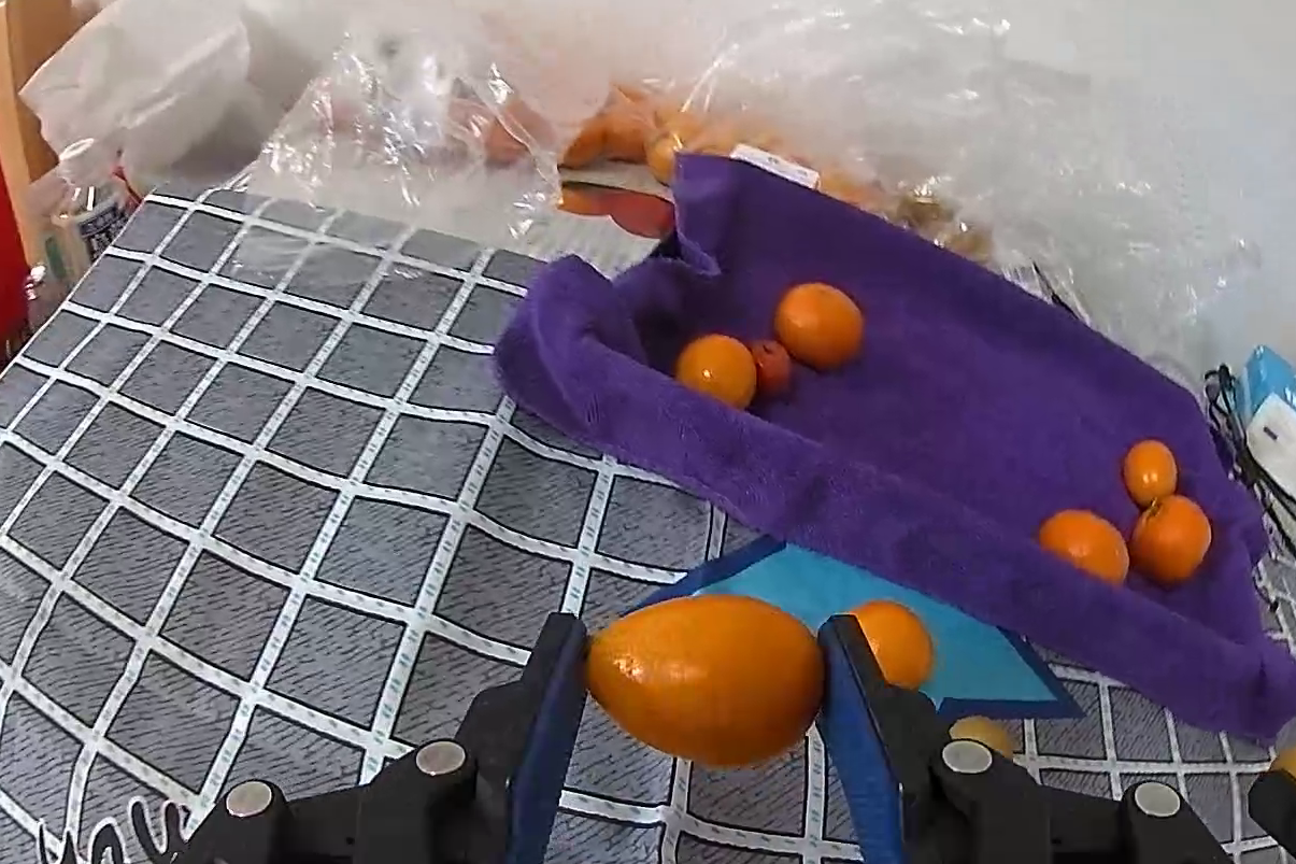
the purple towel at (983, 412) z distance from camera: 308 millimeters
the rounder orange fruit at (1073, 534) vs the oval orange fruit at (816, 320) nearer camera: the rounder orange fruit
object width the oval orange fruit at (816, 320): 41 millimeters
